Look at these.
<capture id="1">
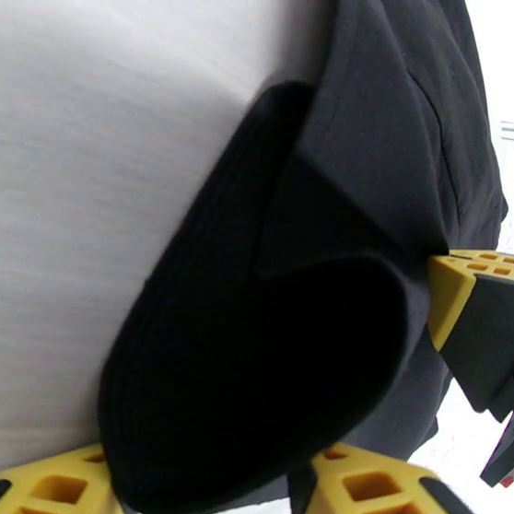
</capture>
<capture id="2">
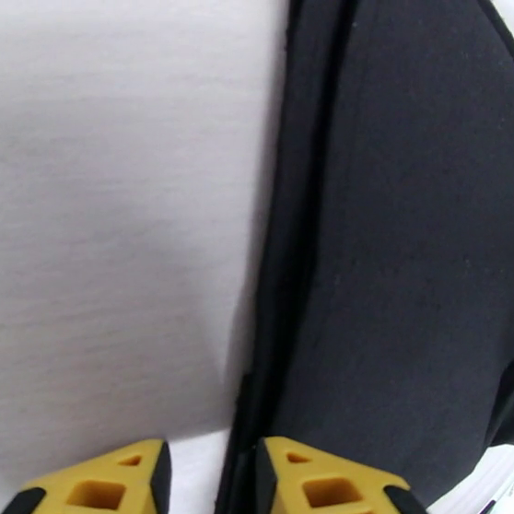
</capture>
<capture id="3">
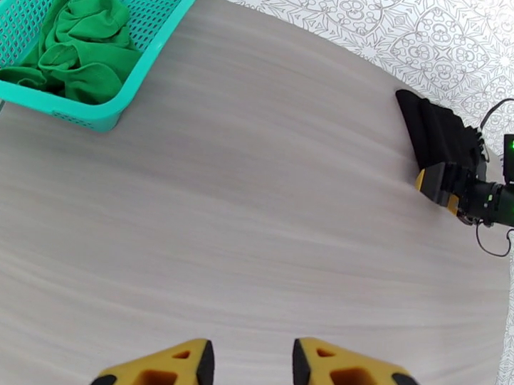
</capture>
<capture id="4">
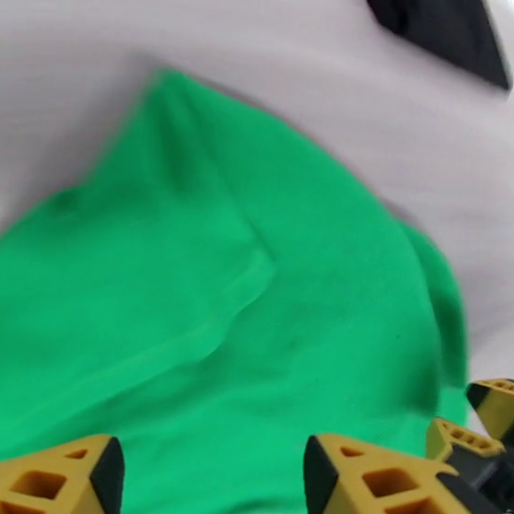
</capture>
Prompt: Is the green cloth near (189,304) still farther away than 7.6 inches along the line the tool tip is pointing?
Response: no

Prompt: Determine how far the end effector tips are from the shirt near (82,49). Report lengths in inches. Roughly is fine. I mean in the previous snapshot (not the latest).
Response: 13 inches

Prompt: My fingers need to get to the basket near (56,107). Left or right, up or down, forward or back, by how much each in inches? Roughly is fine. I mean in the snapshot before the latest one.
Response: left 6 inches / up 3 inches / forward 6 inches

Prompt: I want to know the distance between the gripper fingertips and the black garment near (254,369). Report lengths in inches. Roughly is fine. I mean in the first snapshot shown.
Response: 1 inch

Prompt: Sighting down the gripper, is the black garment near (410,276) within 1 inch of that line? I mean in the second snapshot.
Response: no

